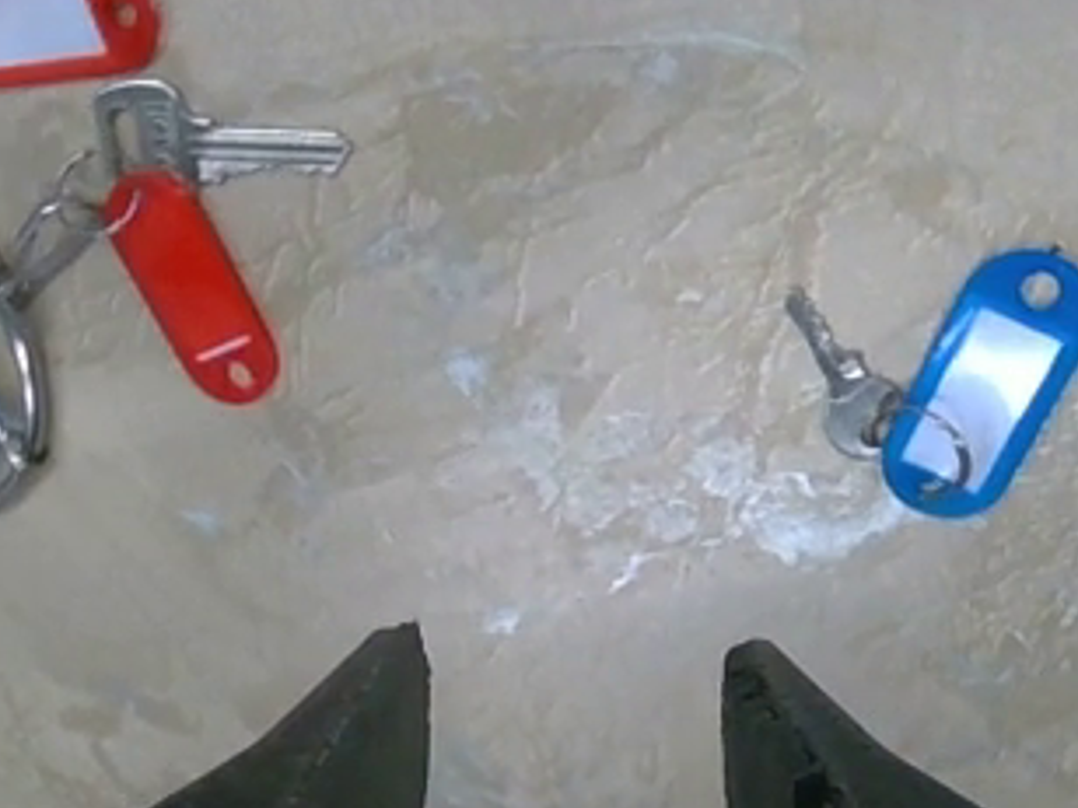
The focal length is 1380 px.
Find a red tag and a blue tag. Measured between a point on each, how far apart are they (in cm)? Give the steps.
Red tag: at (176, 253), depth: about 26.4 cm
Blue tag: at (1016, 337), depth: about 22.0 cm
Gap in the image plane: about 15.0 cm
Depth gap = 26.4 - 22.0 = 4.4 cm
Straight-line distance = sqrt(gap in the image plane^2 + depth gap^2) = sqrt(15.0^2 + 4.4^2) = 15.6 cm
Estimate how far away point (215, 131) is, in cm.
25.4
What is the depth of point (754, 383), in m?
0.241
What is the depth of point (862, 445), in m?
0.238
